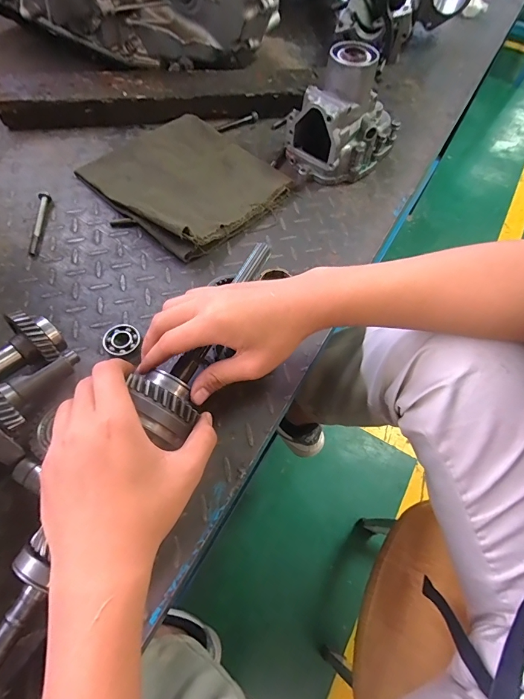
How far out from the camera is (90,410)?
0.249 metres

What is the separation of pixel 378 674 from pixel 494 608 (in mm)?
187

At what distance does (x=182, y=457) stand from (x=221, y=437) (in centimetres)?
8.9

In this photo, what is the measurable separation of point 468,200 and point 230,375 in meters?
1.626

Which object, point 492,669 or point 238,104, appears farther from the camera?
point 238,104

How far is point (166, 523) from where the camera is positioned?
24.4 cm

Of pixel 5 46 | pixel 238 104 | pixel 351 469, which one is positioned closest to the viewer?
pixel 238 104

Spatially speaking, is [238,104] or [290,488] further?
[290,488]

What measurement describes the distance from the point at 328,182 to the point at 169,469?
0.475 meters

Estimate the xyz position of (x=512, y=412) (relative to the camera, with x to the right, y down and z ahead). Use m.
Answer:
(0.235, 0.059, 0.340)

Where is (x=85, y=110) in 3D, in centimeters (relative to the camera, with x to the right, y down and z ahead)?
(-27.5, -37.2, 56.4)

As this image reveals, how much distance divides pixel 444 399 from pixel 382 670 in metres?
0.410

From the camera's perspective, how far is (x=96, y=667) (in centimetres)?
19.0

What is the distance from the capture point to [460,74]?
742 millimetres

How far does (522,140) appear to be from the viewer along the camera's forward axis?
188.6cm

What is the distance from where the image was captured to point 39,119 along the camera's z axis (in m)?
0.566

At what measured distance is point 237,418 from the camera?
1.218 feet

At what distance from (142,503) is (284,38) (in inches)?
36.20

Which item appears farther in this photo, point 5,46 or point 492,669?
point 5,46

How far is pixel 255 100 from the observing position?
0.600m

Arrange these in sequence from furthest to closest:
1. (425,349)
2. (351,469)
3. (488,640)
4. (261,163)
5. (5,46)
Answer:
1. (351,469)
2. (5,46)
3. (261,163)
4. (488,640)
5. (425,349)

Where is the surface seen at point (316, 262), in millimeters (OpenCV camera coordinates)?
(72, -115, 479)

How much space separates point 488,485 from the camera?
372 mm
